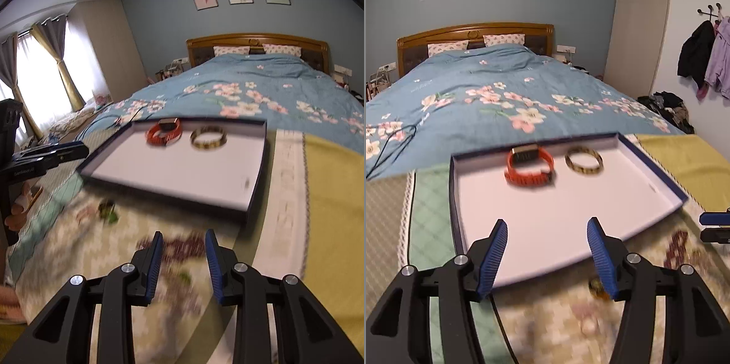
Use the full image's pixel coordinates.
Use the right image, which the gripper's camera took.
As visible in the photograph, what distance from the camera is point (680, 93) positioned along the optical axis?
1.376 meters

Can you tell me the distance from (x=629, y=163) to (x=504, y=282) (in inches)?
11.20

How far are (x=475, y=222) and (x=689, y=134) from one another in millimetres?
1773

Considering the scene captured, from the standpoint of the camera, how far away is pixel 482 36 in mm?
1490

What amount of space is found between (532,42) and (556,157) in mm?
2059

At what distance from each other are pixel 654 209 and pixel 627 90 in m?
2.305

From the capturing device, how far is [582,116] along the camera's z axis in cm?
63.8

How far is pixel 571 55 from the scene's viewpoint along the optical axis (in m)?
2.051

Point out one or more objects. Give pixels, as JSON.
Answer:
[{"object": "navy tray", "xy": [458, 191]}]

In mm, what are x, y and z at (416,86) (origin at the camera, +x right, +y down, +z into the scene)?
(-752, -537, 790)

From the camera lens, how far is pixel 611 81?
2251mm

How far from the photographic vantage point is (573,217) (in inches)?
8.85

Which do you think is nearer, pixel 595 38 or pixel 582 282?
pixel 582 282

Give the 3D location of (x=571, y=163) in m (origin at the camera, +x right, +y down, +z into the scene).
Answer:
(0.036, -0.028, 0.291)

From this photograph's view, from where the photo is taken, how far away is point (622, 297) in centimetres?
6.3

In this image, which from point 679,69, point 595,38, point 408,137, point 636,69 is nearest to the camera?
point 408,137

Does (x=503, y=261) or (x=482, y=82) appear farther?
(x=482, y=82)

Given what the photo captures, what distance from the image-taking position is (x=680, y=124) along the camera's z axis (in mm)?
1325
